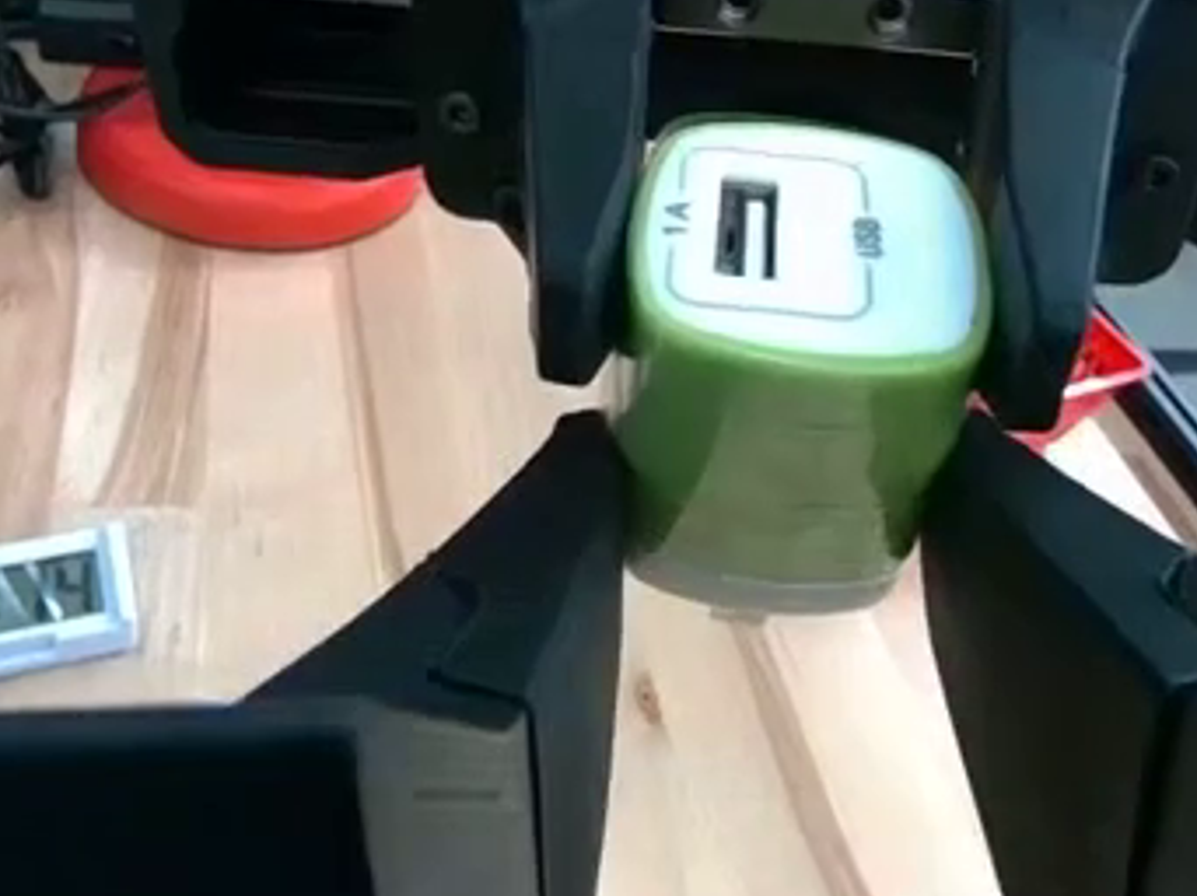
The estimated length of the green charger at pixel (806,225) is 0.042 metres.
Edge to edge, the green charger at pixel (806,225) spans 0.025 metres.
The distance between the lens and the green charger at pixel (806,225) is 0.088 metres.
